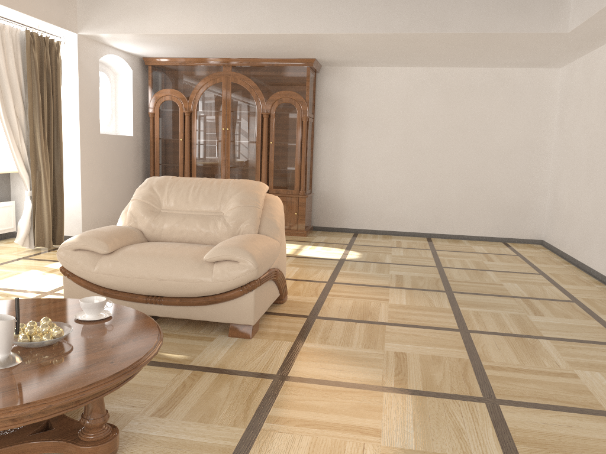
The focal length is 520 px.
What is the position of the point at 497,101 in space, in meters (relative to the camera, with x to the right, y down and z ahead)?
(2.57, -1.66, 6.92)

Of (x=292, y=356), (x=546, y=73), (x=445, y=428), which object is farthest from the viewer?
(x=546, y=73)

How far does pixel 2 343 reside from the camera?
169 cm

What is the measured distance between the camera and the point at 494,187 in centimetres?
707

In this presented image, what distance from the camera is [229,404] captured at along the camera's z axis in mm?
2315

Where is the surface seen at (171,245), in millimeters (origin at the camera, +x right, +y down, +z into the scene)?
(-852, 121, 3409)

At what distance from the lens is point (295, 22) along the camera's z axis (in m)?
5.29

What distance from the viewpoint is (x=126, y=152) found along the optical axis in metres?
6.89

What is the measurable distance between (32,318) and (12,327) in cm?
50

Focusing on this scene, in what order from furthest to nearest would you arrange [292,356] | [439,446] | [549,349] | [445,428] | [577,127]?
1. [577,127]
2. [549,349]
3. [292,356]
4. [445,428]
5. [439,446]

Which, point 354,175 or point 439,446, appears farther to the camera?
point 354,175

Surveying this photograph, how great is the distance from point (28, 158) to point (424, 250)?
4.45m

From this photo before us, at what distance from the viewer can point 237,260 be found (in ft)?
10.1

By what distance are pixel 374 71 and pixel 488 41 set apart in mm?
2015

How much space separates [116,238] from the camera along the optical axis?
3361 millimetres

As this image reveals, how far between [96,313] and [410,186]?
18.6ft

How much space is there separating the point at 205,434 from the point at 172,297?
4.12ft

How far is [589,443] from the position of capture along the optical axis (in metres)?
2.10

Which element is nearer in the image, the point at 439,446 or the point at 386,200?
the point at 439,446

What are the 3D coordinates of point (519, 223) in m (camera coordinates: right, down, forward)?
(2.92, -0.04, 7.08)

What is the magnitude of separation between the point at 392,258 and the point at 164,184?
285 cm

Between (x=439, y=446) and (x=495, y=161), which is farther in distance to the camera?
(x=495, y=161)

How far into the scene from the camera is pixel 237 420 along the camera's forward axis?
7.16 ft
